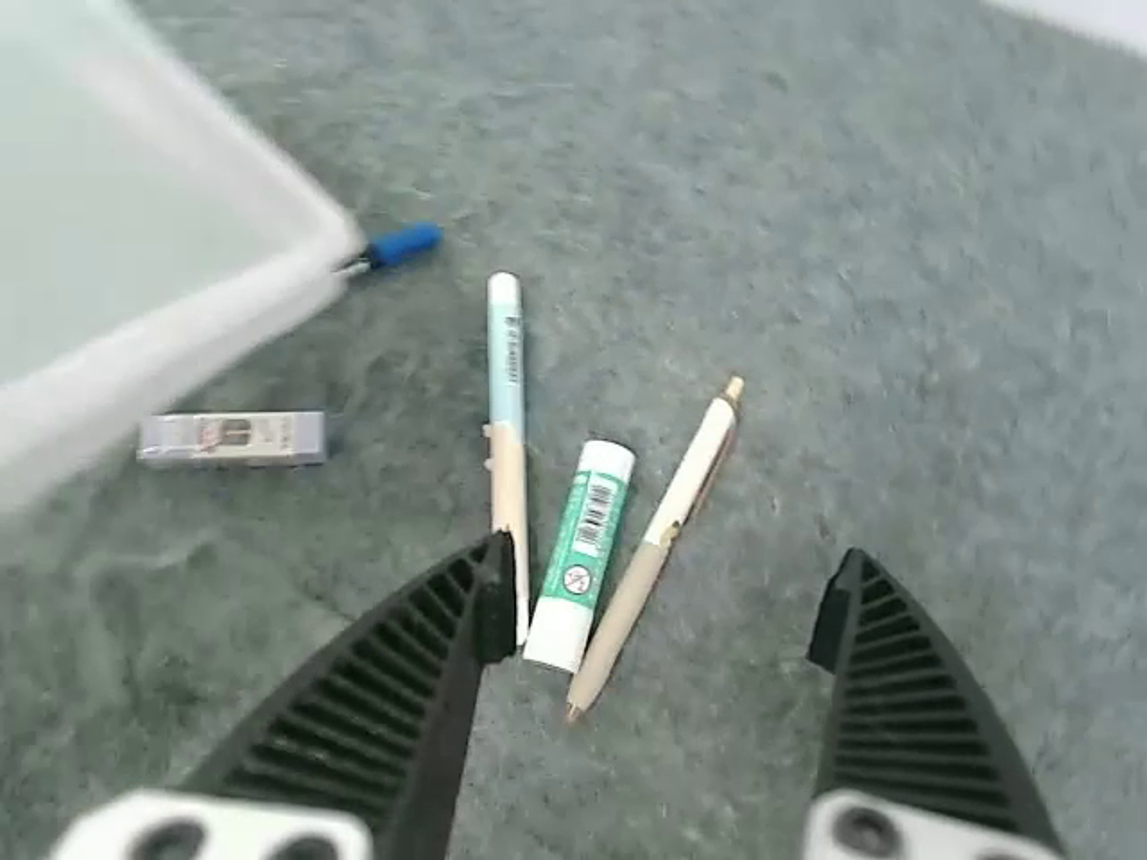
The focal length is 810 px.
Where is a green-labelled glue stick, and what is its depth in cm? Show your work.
Position in the image: (583, 554)
Endpoints: (550, 665), (613, 443)
Apparent size = √((613 − 550)² + (665 − 443)²) = 231 px
Real size ≈ 8.4 cm
Depth = focal length × real size / apparent size = 810 × 8.4 / 231 = 29.5 cm
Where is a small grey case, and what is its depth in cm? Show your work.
Position in the image: (235, 436)
Endpoints: (138, 438), (325, 438)
Apparent size = 325 − 138 = 187 px
Real size ≈ 6.6 cm
Depth = focal length × real size / apparent size = 810 × 6.6 / 187 = 28.6 cm
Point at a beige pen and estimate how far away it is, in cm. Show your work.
Position in the image: (680, 511)
Endpoints: (570, 717), (742, 380)
Apparent size = √((742 − 570)² + (717 − 380)²) = 378 px
Real size ≈ 14.4 cm
Depth = focal length × real size / apparent size = 810 × 14.4 / 378 = 30.9 cm
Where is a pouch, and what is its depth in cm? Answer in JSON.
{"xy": [126, 269], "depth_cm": 31.4}
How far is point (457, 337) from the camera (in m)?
0.320
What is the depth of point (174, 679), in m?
0.268
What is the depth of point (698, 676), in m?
0.286
